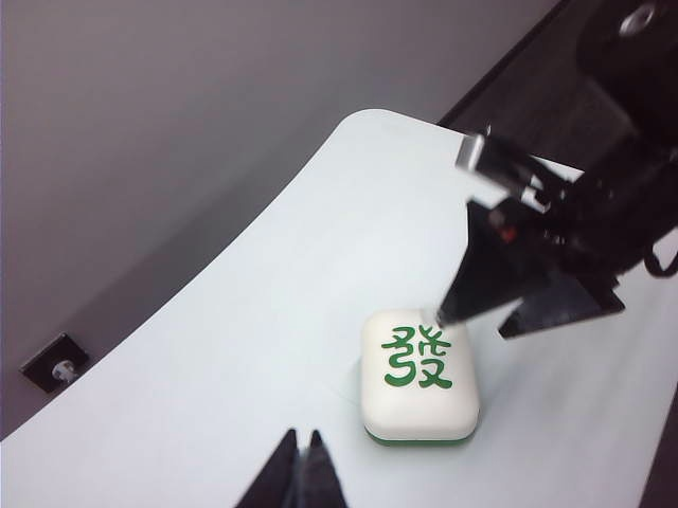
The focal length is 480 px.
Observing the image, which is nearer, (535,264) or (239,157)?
(535,264)

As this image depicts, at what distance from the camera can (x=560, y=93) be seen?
1.615 m

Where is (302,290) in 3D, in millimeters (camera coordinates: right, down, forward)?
(-47, 36, 492)

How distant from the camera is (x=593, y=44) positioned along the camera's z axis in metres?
0.220

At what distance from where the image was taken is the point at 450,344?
36.8 cm

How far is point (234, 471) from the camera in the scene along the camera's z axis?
1.256 ft

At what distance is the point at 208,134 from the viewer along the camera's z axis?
867mm

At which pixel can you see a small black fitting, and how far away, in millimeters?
(53,363), 809 millimeters

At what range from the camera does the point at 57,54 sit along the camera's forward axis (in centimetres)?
62.2

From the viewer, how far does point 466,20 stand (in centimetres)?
139.7

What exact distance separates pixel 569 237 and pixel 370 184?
1.108ft

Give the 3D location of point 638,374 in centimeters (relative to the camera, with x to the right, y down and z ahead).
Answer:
(24.0, 9.8, 39.9)

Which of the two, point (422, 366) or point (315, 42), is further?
point (315, 42)

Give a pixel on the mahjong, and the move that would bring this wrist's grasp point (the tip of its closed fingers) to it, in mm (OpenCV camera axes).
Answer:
[415, 375], offset (59, 50, 257)

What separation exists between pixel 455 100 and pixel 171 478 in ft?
4.757

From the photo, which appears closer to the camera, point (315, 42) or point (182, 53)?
point (182, 53)

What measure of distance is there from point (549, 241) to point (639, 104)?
0.077m

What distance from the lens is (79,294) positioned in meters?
0.800

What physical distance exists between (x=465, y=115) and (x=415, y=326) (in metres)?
1.354
